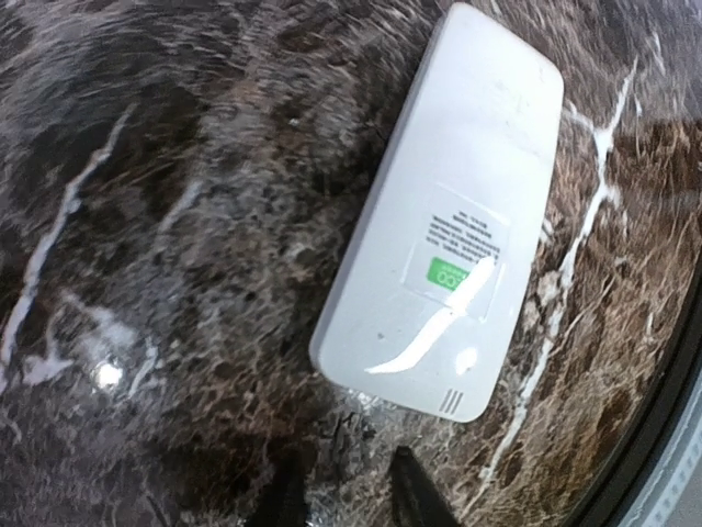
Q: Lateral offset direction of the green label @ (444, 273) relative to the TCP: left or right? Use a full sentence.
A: To reach the green label @ (444, 273), the hand has to go right.
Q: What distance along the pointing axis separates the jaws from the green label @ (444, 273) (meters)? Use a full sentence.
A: In the gripper's forward direction, the gap from the tips to the green label @ (444, 273) measures 0.03 meters.
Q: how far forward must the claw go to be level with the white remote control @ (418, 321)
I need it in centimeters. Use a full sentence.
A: Moving straight along its axis, the tool tip reaches the level of the white remote control @ (418, 321) after 2 centimeters.
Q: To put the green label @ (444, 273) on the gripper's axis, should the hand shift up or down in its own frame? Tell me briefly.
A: Move up.
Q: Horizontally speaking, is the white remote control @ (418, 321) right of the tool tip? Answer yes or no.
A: yes
